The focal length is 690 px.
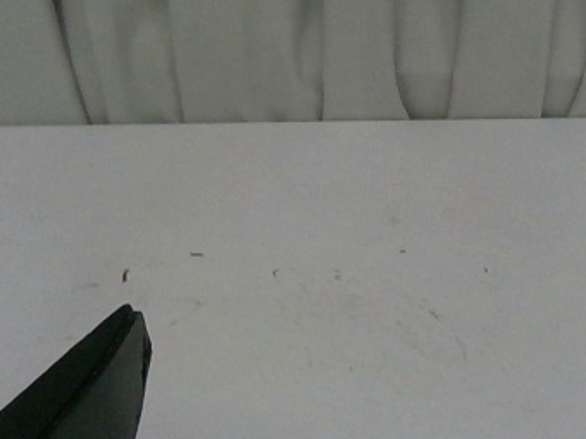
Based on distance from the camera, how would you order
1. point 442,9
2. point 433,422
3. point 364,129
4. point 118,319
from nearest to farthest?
point 118,319 → point 433,422 → point 442,9 → point 364,129

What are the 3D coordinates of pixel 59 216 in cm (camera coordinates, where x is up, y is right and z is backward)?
(0.4, -20.1, -60.9)

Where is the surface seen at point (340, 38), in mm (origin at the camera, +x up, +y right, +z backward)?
(156, 41, -581)

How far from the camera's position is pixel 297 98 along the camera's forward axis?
624 mm

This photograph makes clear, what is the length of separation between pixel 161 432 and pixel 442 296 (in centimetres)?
20.8

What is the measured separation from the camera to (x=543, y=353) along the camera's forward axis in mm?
440

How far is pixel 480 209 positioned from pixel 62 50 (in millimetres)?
395

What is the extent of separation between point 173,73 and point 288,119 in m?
0.113

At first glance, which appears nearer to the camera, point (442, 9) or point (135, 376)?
point (135, 376)

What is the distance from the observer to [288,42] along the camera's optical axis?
0.593 m

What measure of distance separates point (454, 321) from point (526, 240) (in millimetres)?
118

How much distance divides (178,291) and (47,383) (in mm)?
428

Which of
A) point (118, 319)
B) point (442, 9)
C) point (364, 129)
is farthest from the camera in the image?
point (364, 129)

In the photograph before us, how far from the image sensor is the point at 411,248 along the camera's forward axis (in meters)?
0.538

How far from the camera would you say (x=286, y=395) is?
427 millimetres

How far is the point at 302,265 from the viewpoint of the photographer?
526mm

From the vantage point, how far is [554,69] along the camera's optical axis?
606mm

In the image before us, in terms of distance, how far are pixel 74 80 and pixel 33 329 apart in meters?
0.253

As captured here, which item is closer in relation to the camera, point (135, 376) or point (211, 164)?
point (135, 376)

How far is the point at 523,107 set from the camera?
23.97 inches

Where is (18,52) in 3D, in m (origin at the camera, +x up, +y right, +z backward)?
(0.148, -0.242, -0.609)

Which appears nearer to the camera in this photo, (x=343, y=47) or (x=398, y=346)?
(x=398, y=346)

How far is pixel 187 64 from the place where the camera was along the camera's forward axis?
0.603m
